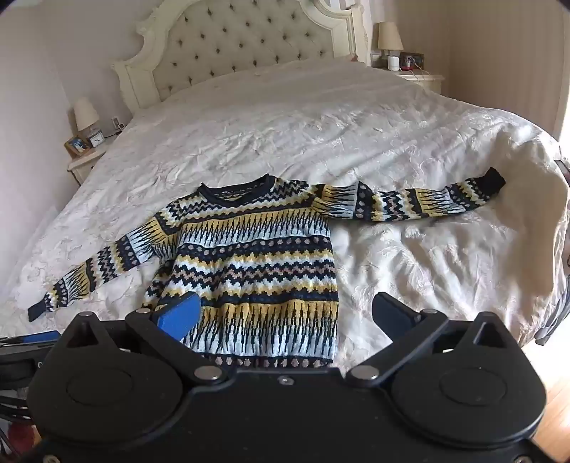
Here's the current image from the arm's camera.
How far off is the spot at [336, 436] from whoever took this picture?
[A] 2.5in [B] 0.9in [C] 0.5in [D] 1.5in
D

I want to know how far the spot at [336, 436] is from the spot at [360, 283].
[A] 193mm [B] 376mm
B

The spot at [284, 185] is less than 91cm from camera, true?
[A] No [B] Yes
B

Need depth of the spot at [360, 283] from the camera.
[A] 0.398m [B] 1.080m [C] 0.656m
A

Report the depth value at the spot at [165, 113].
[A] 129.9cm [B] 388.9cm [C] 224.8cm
A

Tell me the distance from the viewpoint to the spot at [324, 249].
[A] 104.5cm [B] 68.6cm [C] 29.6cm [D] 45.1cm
D

